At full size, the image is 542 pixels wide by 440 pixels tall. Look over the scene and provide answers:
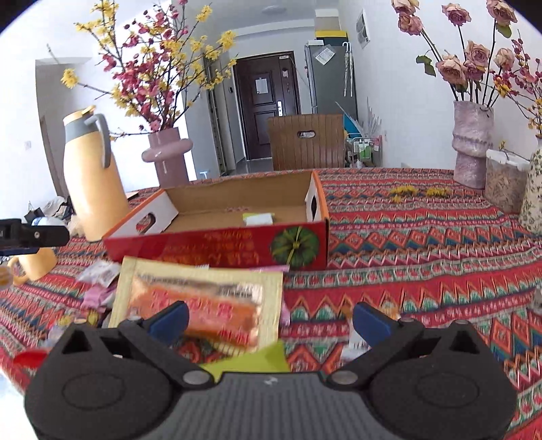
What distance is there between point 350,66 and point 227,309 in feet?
10.68

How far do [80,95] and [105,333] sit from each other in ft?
13.44

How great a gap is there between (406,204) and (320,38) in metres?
3.18

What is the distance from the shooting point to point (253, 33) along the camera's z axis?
3.39 m

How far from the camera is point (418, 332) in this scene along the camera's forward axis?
0.07 meters

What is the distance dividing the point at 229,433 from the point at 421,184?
69.4 centimetres

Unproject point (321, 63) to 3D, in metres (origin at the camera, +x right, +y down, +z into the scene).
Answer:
(0.604, -2.201, 2.449)

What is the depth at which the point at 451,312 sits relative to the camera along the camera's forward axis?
8.31 inches

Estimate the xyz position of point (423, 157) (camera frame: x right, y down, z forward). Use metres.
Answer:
(0.825, -0.470, 1.135)

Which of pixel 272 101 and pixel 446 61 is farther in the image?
pixel 272 101

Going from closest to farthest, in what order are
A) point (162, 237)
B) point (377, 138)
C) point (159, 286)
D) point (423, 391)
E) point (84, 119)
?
point (423, 391) < point (159, 286) < point (162, 237) < point (84, 119) < point (377, 138)

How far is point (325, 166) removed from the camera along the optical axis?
1248mm

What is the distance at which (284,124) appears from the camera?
122.8 centimetres

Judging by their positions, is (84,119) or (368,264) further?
(84,119)

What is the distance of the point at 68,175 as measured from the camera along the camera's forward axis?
423 mm

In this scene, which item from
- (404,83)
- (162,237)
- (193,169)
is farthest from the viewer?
(193,169)

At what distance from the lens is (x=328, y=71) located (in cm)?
249.1

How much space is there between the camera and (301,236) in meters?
0.29

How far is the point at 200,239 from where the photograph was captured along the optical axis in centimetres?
30.3

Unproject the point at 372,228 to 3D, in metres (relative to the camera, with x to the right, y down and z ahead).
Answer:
(0.167, -0.026, 0.394)

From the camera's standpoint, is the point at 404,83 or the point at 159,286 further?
the point at 404,83

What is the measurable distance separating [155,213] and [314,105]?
2.95m

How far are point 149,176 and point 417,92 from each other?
2998 mm
